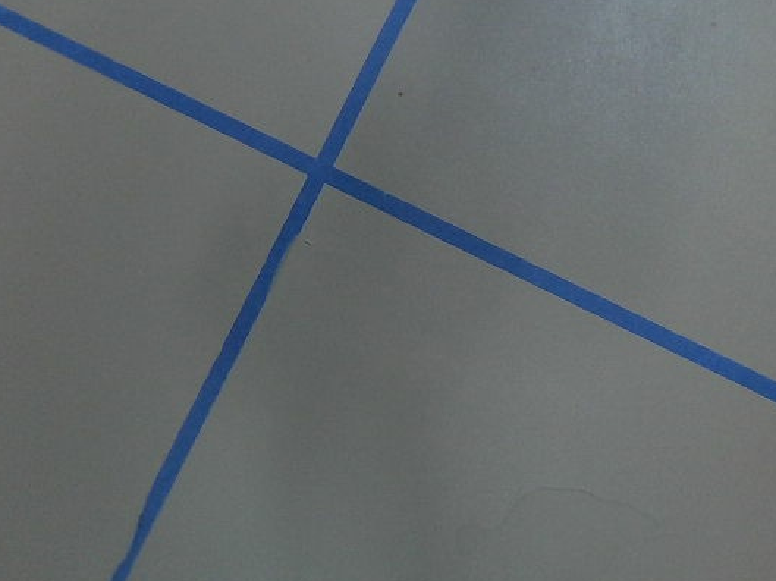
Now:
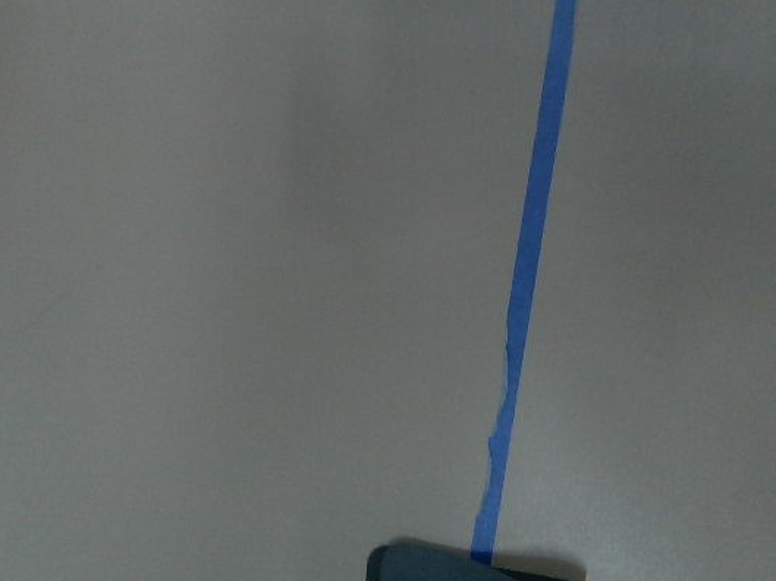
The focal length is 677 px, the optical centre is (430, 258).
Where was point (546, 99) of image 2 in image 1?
[231, 339]
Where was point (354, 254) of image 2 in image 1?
[46, 406]
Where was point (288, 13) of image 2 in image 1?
[60, 203]
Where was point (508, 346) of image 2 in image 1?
[142, 518]
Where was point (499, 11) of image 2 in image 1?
[218, 263]
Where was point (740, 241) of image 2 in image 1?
[334, 491]
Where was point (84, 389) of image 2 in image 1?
out of view
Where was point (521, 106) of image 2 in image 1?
[212, 338]
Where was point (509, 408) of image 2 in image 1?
[127, 568]
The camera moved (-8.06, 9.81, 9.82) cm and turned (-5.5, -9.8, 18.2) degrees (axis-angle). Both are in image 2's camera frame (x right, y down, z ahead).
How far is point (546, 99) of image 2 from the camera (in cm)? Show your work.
Same point in image 1: (231, 339)
Lens distortion: small
Without the rotation = (231, 339) rotated by (5.5, 9.8, -18.2) degrees = (375, 311)
Disparity in y = 311 − 99 = 212 px
Pixels from centre = 311 − 258 = 53 px
Depth = (focal length × move down − pixels from centre × move ahead) / disparity = (677 × 9.81 − 53 × 9.82) / 212 = (6641.37 − 520.46) / 212 = 6120.91 / 212 = 28.9 cm
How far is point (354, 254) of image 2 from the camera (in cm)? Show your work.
Same point in image 1: (46, 406)
Lens distortion: small
Without the rotation = (46, 406) rotated by (5.5, 9.8, -18.2) degrees = (240, 417)
Disparity in y = 417 − 254 = 163 px
Pixels from centre = 417 − 258 = 159 px
Depth = (focal length × move down − pixels from centre × move ahead) / disparity = (677 × 9.81 − 159 × 9.82) / 163 = (6641.37 − 1561.38) / 163 = 5079.99 / 163 = 31.2 cm
